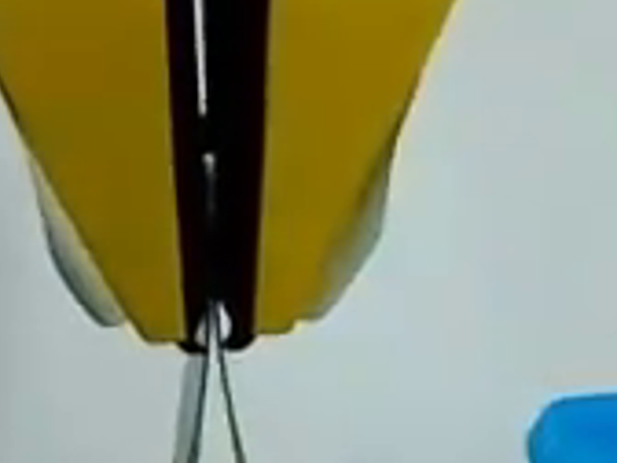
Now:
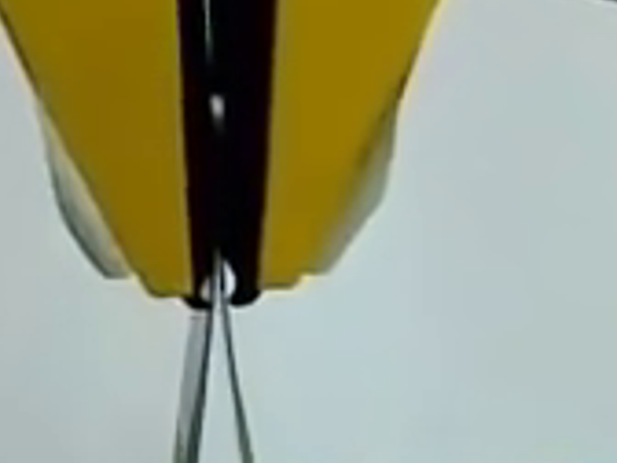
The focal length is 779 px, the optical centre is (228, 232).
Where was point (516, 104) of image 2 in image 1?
out of view
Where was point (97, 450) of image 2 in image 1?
[277, 394]
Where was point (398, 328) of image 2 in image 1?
[571, 253]
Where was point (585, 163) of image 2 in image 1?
out of view
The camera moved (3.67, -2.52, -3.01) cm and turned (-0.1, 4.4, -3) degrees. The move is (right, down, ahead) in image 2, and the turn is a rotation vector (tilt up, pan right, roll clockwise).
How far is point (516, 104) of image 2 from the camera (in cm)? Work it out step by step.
In image 1: out of view, so can't triangulate
Depth by eye ~ 49.6 cm
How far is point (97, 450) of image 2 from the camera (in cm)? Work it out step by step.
In image 1: (277, 394)
Lens distortion: too large to triangulate
Depth by eye ~ 23.8 cm
